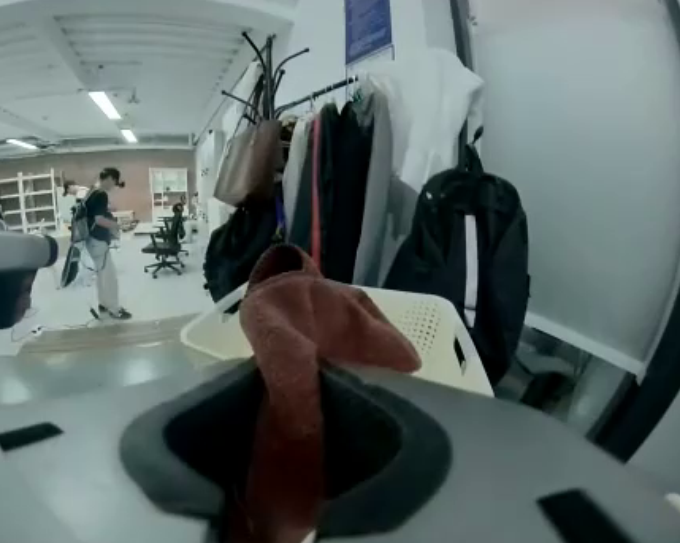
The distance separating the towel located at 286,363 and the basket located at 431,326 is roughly thirty-nine centimetres.
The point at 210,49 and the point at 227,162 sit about two hundred twenty centimetres from each other.
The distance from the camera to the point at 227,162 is seventy-eight centimetres.
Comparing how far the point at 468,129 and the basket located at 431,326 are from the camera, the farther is the point at 468,129.
